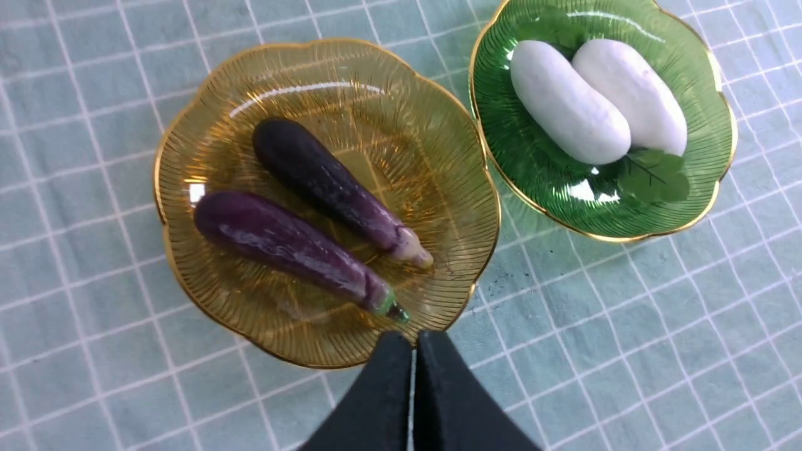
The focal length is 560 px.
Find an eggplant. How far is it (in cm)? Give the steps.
Pixel: (293, 155)
Opposite edges: (259, 123), (403, 261)
Span in the image = sqrt((403 - 259)**2 + (261 - 123)**2) = 199 px
Physical span ~ 14.8 cm
Depth = focal length * physical span / span in the image = 560 * 14.8 / 199 = 41.6 cm
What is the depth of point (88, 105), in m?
0.426
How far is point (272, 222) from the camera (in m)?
0.390
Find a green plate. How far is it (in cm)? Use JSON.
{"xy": [569, 188], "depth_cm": 49.3}
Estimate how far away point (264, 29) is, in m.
0.469
